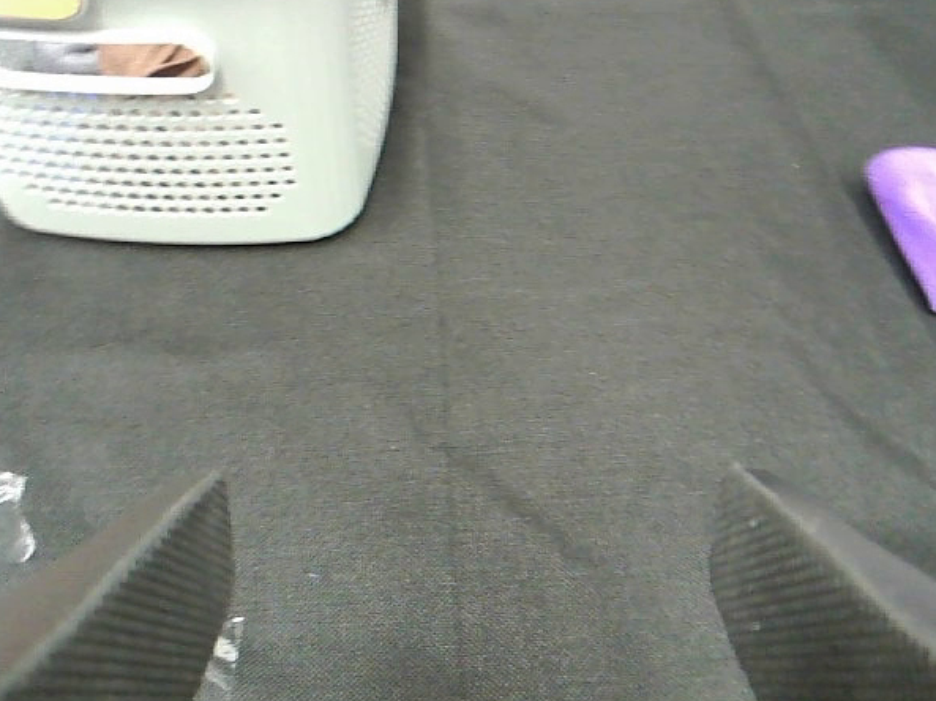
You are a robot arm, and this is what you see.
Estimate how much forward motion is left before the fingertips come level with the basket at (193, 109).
13.1 inches
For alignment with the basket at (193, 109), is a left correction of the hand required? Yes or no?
yes
